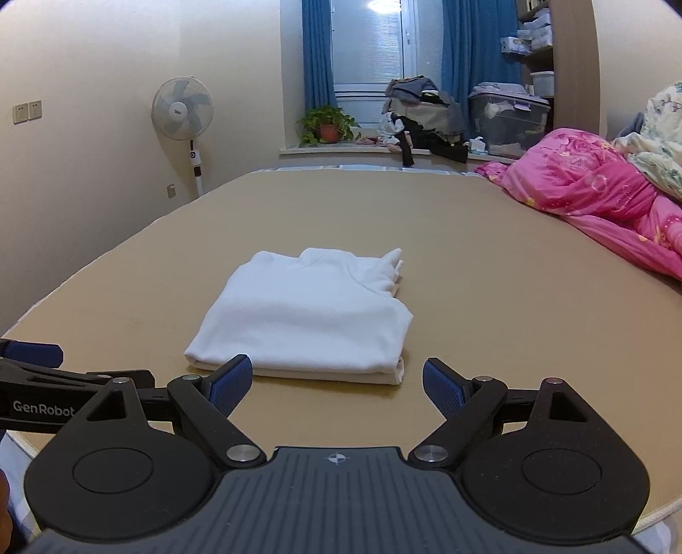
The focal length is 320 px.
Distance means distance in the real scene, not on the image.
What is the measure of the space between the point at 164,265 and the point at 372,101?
96.01 inches

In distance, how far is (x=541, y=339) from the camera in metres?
0.383

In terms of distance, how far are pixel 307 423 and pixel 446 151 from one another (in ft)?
6.819

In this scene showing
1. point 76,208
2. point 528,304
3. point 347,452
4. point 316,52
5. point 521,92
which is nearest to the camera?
point 347,452

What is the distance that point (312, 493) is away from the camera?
1.93 inches

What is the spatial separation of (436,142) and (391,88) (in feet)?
1.938

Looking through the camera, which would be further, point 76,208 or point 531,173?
point 76,208

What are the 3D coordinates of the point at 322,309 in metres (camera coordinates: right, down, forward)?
(-0.019, 0.022, 0.337)

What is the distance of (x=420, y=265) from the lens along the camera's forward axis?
586mm

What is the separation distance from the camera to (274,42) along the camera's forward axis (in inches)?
66.84

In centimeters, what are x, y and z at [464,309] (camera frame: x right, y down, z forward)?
(18.5, 3.2, 45.5)

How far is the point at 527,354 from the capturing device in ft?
1.178

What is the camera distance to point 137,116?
1.564m

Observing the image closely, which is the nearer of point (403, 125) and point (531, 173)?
point (531, 173)

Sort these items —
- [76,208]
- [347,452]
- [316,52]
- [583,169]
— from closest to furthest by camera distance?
[347,452]
[583,169]
[76,208]
[316,52]

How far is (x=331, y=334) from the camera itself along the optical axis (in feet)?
1.046

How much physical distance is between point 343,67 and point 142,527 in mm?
3023

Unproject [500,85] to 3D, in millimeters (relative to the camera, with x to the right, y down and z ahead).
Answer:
(1173, -1486, 1793)

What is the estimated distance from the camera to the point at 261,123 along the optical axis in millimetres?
2000

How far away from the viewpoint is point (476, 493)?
0.046m

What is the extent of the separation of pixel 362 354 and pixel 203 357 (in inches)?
6.36

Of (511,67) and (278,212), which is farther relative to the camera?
(511,67)

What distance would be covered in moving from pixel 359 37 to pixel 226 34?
1.180 metres
